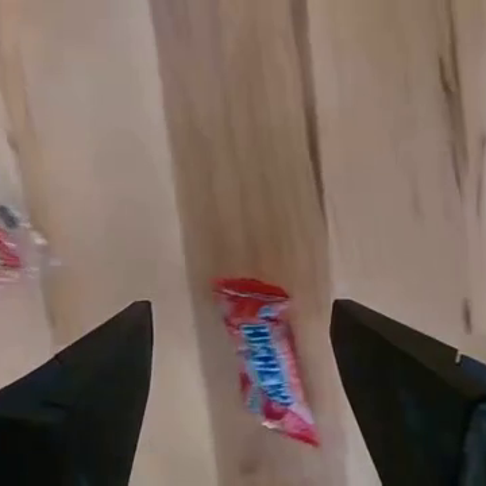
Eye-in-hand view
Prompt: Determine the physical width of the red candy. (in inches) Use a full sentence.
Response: The breadth of the red candy is about 0.7 inches.

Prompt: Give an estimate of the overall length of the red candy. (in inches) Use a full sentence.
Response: The longest side of the red candy is approximately 2.2 inches.

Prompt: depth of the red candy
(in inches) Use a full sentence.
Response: In camera coordinates, the red candy has a depth of 5.5 inches.

